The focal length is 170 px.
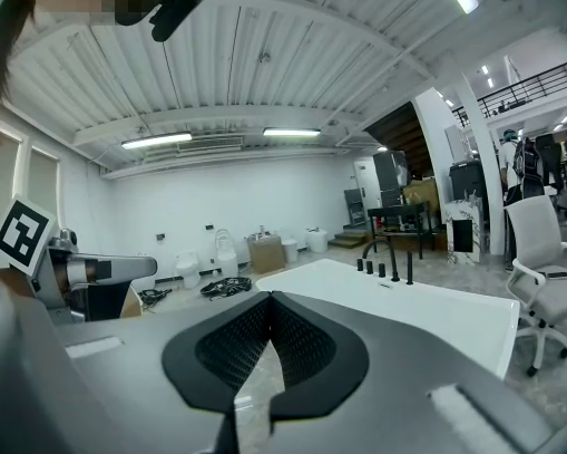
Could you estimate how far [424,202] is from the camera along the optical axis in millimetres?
2260

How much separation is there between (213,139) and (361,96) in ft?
9.317

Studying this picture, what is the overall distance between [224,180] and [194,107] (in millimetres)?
1809

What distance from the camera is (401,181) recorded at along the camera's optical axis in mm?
2971

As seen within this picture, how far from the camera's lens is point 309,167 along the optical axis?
4331 millimetres

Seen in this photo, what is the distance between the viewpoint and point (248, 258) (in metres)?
3.805

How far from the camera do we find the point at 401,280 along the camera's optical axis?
89.2 cm

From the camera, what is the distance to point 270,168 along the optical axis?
3958 mm

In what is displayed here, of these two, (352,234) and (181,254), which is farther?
(352,234)

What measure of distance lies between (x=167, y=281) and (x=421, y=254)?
4.767m

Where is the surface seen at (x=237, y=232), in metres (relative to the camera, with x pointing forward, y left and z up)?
(3.711, 1.028, -0.133)

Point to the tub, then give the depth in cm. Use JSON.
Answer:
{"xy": [418, 305], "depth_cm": 69.6}

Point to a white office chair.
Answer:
(546, 254)

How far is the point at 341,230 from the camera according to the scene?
4668 mm

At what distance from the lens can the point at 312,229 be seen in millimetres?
4353

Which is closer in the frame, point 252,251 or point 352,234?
point 252,251

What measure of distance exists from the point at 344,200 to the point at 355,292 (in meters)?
4.045

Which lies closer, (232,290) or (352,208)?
(232,290)

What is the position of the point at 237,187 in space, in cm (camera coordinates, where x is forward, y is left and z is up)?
(369.5, 104.8, 89.1)
